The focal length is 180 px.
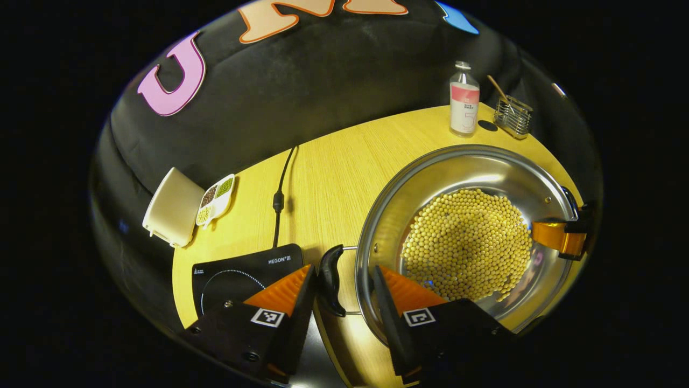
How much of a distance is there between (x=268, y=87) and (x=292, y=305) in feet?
1.370

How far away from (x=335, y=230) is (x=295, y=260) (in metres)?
0.085

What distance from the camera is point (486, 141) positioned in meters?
0.261

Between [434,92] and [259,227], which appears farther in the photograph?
[434,92]

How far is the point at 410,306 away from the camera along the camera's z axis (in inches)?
3.07

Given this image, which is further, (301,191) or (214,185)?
(214,185)

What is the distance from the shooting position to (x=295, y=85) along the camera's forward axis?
28.8 cm

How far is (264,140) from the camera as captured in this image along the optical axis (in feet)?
1.304

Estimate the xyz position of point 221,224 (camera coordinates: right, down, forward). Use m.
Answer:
(-0.301, 0.074, 0.336)

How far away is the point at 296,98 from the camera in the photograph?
1.040 feet

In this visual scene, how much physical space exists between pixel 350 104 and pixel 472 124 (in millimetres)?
284

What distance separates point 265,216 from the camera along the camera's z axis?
0.308 m

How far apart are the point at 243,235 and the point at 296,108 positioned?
33.7cm

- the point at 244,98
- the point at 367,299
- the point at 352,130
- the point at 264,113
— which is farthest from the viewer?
the point at 352,130

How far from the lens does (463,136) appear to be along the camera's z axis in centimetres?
28.2

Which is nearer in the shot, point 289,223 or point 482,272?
point 482,272

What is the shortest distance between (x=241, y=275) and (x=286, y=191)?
0.206 meters

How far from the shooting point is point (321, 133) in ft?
1.377

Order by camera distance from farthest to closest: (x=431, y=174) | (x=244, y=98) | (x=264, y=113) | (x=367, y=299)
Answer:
(x=264, y=113) → (x=244, y=98) → (x=431, y=174) → (x=367, y=299)

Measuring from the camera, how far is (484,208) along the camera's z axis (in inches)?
6.52

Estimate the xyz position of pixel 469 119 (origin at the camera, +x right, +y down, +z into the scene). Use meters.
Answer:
(0.248, -0.175, 0.243)

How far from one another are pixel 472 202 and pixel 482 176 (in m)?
0.041

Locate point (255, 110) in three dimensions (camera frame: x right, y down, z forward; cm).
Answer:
(-21.1, -23.1, 31.6)
